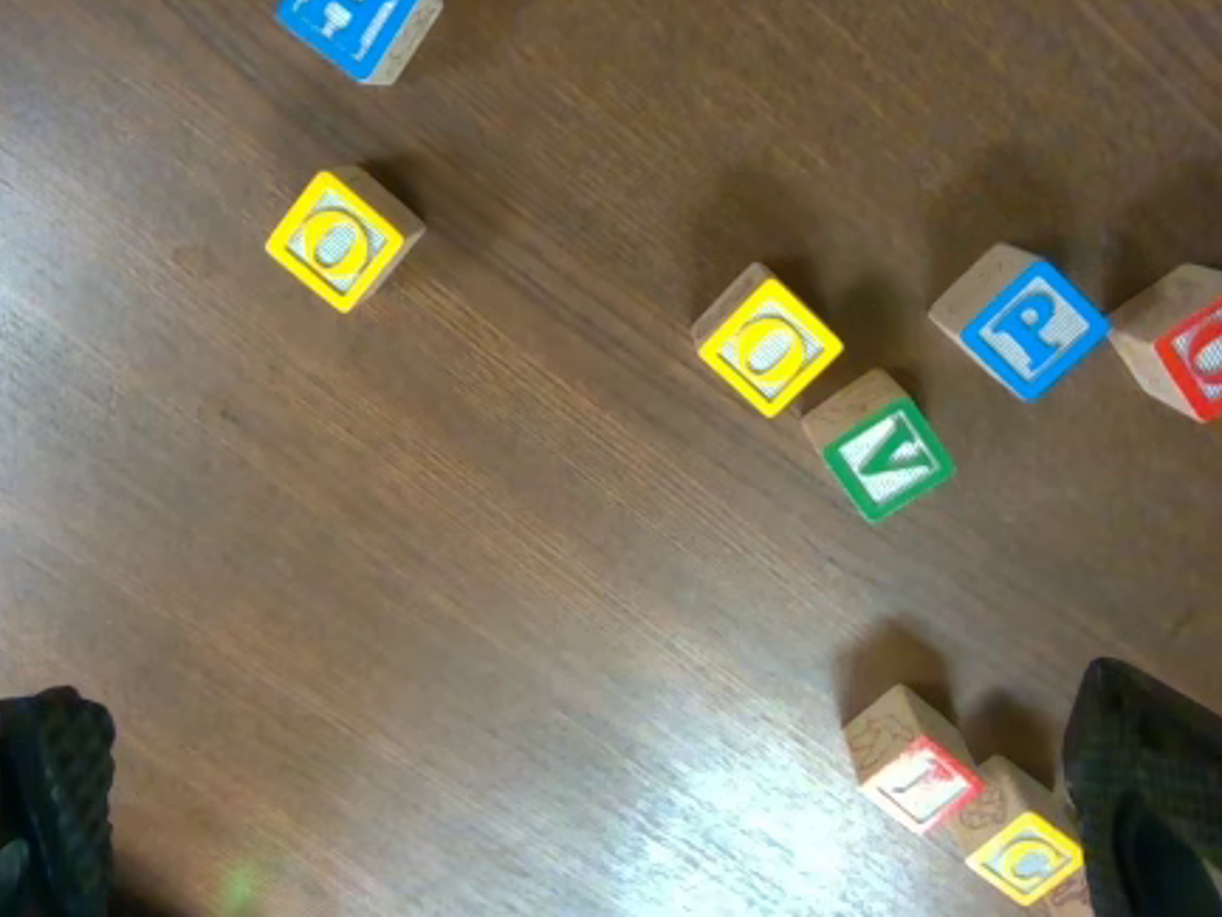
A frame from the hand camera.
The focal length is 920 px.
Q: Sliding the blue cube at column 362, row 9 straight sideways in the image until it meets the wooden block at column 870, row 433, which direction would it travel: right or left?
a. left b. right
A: b. right
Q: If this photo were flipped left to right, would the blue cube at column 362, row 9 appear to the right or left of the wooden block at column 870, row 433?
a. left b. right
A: b. right
